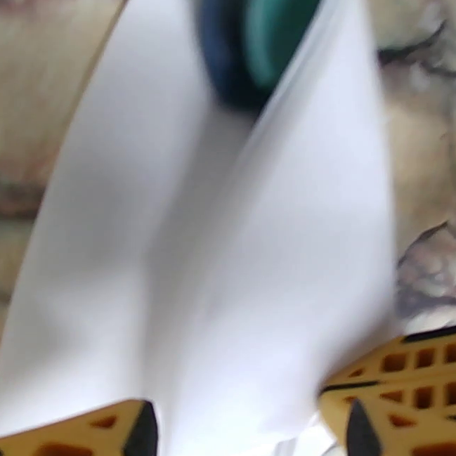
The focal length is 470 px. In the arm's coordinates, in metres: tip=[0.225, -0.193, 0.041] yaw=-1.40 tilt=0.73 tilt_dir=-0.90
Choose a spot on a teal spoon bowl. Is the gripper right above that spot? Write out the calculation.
Teal spoon bowl: pixel (289, 7)
Going straight down, the gripper lands at: (147, 343)
Error right in the image ≈ 0.036 m
Error up in the image ≈ 0.088 m
Image right, in the arm's axes = (cos(yaw), sin(yaw)) = (cos(-1.40), sin(-1.40)) = (0.170, -0.985)
Image up, in the arm's axes = (-sin(yaw), cos(yaw)) = (0.985, 0.170)
Move = error right * image right + error up * image up = 0.036 * (0.170, -0.985) + 0.088 * (0.985, 0.170) = (0.093, -0.020) m
Goal = tip + move = (0.225, -0.193) + (0.093, -0.020) = (0.318, -0.213) m
Length of the move = sqrt(0.093^2 + (-0.020)^2) = 0.095 m
Lined up (within 0.02 m)? 0.095 >= 0.02, so no
